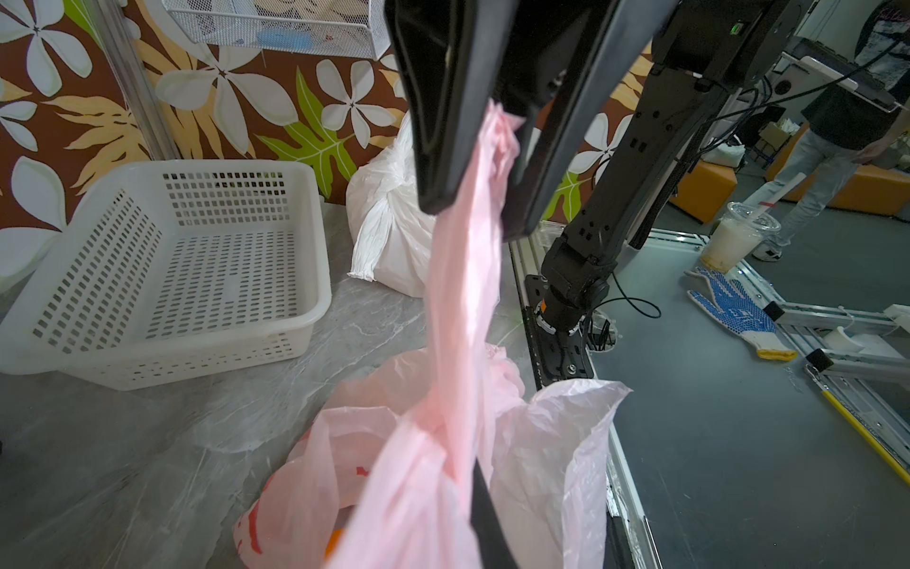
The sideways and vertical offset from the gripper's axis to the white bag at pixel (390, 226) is 0.087 meters to the left and 0.048 meters down.
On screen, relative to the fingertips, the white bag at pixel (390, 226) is higher.
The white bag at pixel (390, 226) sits 0.443 meters from the camera.
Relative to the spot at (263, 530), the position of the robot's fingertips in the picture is higher.
